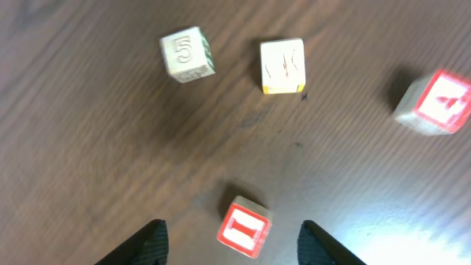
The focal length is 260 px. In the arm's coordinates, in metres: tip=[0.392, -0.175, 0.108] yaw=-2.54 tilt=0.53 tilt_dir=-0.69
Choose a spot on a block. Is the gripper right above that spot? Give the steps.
Block: pixel (184, 46)
Where the gripper would land: (252, 191)
Gap right in the picture ≈ -0.048 m
Gap up in the picture ≈ 0.110 m
Picture right, in the arm's axes = (cos(yaw), sin(yaw)) = (cos(-2.54), sin(-2.54)) = (-0.824, -0.566)
Picture up, in the arm's axes = (-sin(yaw), cos(yaw)) = (0.566, -0.824)
Move = gap right × picture right + gap up × picture up = -0.048 × (-0.824, -0.566) + 0.110 × (0.566, -0.824) = (0.102, -0.063) m
Goal = tip + move = (0.392, -0.175) + (0.102, -0.063) = (0.494, -0.238) m
Distance to move = √(0.102² + (-0.063)²) = 0.120 m
Lined up (within 0.02 m)? 0.120 ≥ 0.02, so no
